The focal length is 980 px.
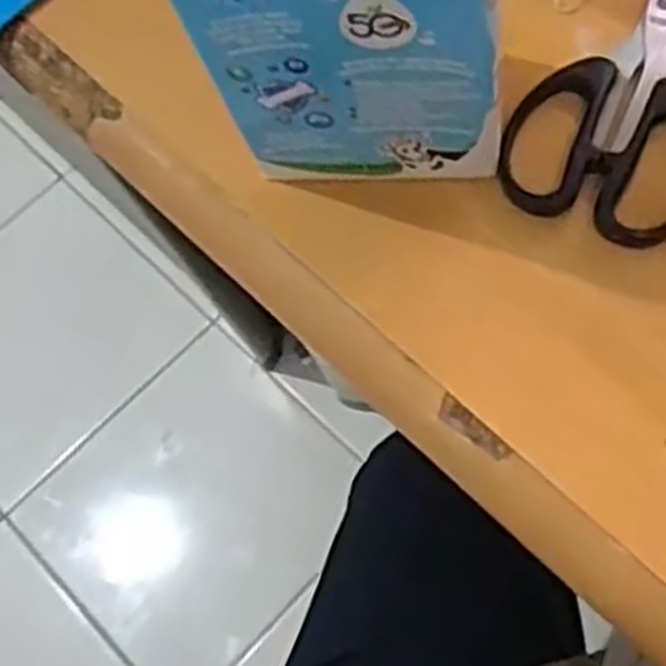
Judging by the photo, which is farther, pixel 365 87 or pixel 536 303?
pixel 536 303

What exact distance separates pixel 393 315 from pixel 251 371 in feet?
2.875

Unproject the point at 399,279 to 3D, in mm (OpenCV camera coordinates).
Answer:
(25, -20, 363)

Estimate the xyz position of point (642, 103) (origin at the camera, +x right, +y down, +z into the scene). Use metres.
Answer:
(0.119, -0.088, 0.362)

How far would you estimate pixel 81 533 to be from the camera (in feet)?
3.981

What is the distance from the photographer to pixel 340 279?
366mm

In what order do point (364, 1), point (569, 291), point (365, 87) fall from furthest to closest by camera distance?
1. point (569, 291)
2. point (365, 87)
3. point (364, 1)

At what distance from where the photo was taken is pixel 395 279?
36.3 centimetres

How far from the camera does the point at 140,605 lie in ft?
4.120

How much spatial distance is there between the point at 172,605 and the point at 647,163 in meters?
1.036

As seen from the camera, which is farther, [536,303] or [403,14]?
[536,303]

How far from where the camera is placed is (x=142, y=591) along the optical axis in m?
1.253

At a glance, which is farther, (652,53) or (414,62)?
(652,53)

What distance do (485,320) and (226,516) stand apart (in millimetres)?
961

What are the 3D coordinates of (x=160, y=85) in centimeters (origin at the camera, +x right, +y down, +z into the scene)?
(-7.3, -10.6, 43.1)

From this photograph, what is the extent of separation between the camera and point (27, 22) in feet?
1.426

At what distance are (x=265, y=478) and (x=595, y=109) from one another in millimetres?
963

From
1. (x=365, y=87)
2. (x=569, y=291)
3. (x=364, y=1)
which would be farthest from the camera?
(x=569, y=291)

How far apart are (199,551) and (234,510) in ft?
0.201

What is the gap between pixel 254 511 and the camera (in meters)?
1.278

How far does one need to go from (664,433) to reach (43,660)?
1033 millimetres

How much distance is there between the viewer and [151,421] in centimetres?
121.6

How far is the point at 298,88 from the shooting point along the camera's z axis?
1.065 feet
